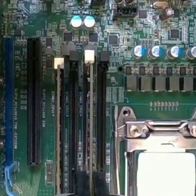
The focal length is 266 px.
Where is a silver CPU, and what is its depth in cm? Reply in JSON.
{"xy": [165, 176], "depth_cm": 19.1}
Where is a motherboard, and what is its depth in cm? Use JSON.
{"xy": [157, 21], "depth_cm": 19.6}
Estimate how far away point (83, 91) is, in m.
0.192
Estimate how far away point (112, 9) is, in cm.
19.6
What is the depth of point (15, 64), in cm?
19.5
